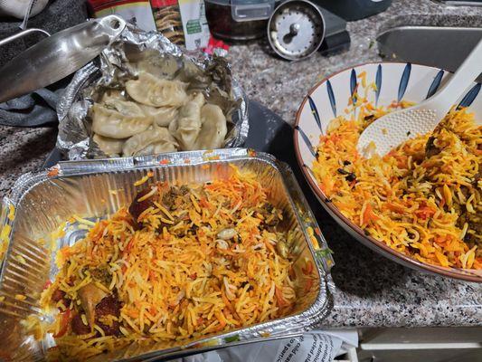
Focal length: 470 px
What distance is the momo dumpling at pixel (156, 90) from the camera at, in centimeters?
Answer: About 55.9 cm
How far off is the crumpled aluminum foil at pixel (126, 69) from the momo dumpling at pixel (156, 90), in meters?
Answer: About 0.044 m
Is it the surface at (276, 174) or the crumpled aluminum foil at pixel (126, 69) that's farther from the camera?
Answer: The crumpled aluminum foil at pixel (126, 69)
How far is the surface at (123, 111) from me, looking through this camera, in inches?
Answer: About 21.2 in
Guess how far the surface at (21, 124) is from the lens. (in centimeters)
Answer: About 52.6 cm
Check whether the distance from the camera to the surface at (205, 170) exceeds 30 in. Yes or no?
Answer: No
